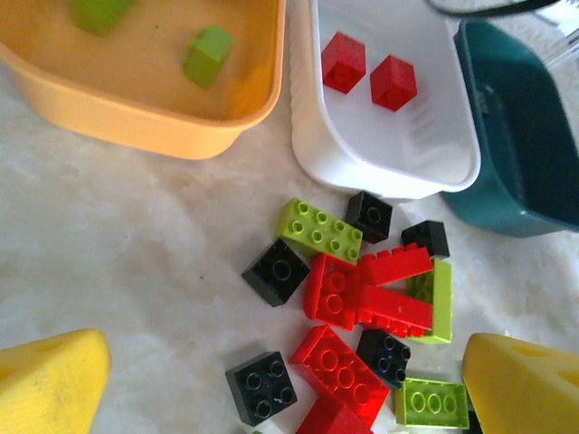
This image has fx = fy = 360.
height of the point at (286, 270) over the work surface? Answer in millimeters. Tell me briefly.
Measured up from the work surface, the point at (286, 270) is at 22 mm.

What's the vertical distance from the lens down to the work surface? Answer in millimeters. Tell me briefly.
The camera is 231 mm above the work surface.

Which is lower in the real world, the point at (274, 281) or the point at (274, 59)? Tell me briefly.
The one that's lower is the point at (274, 281).

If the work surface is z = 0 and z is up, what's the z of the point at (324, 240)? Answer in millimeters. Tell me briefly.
Relative to the work surface, the height of the point at (324, 240) is 19 mm.

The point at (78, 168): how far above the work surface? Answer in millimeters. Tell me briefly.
Measured up from the work surface, the point at (78, 168) is at 0 mm.

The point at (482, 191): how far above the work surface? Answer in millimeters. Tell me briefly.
Relative to the work surface, the height of the point at (482, 191) is 49 mm.

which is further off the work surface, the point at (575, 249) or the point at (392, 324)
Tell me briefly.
Of the point at (575, 249) and the point at (392, 324), the point at (392, 324) is higher.

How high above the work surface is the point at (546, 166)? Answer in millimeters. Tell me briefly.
The point at (546, 166) is 37 mm above the work surface.

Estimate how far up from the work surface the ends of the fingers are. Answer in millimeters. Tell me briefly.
The fingertips are 141 mm off the work surface.

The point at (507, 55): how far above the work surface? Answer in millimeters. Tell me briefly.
Relative to the work surface, the height of the point at (507, 55) is 52 mm.

